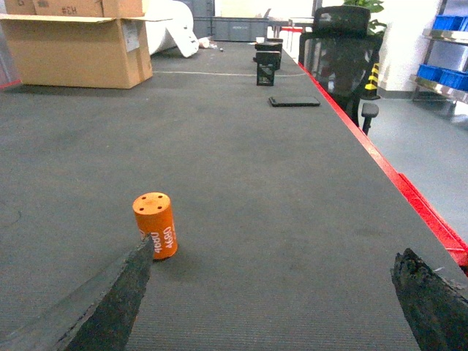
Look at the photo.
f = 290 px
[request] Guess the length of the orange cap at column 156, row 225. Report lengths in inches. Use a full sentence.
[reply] The longest side of the orange cap at column 156, row 225 is approximately 3.5 inches.
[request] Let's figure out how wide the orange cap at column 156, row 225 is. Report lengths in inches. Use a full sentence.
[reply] A gripper closing on the orange cap at column 156, row 225 needs an opening of about 1.6 inches.
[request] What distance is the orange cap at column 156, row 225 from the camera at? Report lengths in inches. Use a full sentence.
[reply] From the viewpoint of this photo, the orange cap at column 156, row 225 is 13.7 inches away.
